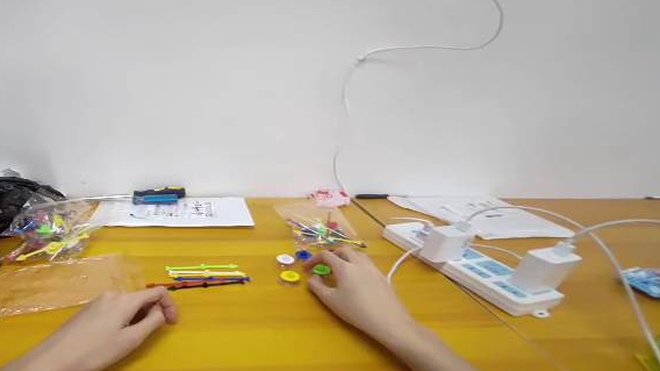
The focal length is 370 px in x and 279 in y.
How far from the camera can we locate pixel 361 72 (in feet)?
2.27

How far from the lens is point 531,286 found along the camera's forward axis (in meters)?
0.56

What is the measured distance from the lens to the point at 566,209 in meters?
1.07

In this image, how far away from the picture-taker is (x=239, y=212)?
0.65 meters

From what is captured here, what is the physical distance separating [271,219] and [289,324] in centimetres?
27.6

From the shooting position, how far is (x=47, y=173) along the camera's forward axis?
560mm

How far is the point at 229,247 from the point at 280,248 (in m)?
0.08

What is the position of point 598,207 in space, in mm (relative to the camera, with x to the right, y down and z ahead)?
(556, 69, 1092)

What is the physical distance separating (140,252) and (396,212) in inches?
19.83

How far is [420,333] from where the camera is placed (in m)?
0.38

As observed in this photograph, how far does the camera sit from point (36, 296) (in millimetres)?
330

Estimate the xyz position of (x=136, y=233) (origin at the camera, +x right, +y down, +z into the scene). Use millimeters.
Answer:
(-295, 102, 515)

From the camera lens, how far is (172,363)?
0.995ft

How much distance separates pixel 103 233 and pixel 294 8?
555mm

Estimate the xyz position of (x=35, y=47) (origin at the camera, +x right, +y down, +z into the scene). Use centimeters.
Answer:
(-45.3, -29.8, 46.9)

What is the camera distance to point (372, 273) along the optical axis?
1.440 ft

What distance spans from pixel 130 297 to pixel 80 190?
422 mm
